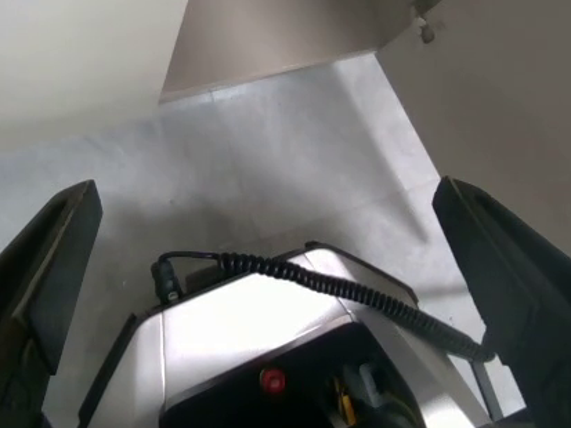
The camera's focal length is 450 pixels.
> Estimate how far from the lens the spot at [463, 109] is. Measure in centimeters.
68 cm.
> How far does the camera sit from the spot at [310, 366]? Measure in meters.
0.52 m.
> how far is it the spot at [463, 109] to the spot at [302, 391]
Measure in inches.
18 in.
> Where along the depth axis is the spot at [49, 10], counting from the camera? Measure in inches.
11 in.
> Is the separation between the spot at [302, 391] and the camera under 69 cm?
Yes.
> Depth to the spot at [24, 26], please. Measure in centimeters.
29 cm.
